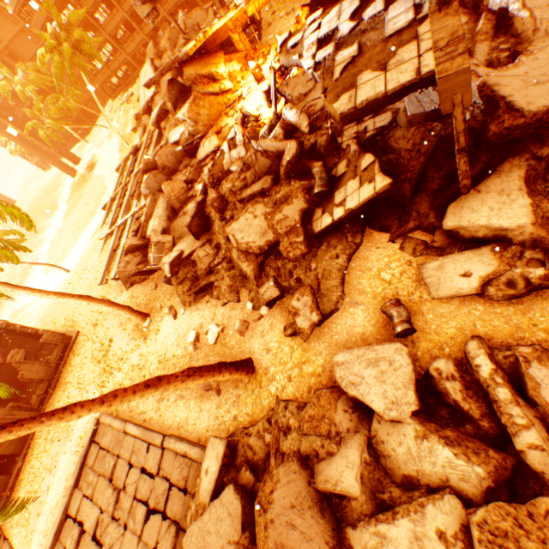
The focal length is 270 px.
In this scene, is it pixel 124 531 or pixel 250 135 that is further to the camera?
pixel 250 135

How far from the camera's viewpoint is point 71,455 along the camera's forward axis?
1298 cm

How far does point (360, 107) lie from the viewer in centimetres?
530

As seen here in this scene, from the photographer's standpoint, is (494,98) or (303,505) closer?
(303,505)

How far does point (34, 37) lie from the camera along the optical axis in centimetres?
5072

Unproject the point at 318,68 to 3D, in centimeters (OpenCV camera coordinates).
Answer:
(109, -508, 677)

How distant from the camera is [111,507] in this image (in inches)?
388

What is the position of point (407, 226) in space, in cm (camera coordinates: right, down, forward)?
(385, -141, 797)

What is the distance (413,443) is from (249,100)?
691 inches

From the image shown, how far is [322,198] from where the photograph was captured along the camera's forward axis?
371 inches

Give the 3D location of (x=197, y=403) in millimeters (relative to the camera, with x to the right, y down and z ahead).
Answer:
(-2760, 4641, 9867)

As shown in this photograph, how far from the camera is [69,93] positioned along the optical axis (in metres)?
39.6

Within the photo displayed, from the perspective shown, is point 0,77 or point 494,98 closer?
point 494,98

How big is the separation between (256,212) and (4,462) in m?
22.5

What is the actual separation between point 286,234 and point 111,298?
15.1 meters

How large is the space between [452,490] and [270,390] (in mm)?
4875

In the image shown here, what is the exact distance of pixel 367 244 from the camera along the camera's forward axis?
28.0ft

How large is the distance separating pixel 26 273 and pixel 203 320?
49.6 metres

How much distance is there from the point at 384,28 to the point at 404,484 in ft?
30.5

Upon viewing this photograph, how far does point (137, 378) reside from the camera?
1252 cm

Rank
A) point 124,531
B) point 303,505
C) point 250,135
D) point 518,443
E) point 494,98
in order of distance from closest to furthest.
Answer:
point 518,443, point 303,505, point 494,98, point 124,531, point 250,135

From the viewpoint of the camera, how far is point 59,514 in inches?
439

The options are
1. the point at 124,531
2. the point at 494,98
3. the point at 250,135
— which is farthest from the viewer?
the point at 250,135
